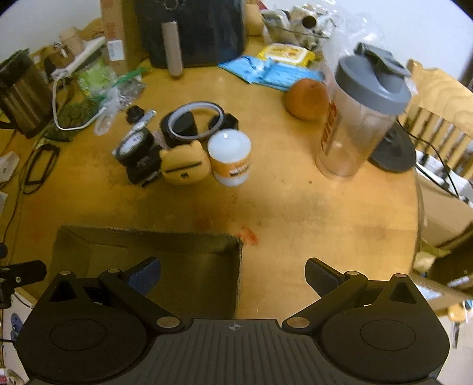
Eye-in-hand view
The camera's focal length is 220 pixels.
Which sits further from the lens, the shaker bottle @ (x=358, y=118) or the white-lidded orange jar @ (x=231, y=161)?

The white-lidded orange jar, by depth.

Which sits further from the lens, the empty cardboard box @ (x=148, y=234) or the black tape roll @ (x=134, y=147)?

The black tape roll, by depth.

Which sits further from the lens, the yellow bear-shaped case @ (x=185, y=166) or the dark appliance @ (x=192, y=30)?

The dark appliance, by depth.

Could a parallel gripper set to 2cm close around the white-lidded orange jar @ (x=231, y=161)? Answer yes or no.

No.

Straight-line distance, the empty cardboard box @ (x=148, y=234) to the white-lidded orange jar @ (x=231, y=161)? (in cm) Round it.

The distance is about 13cm.

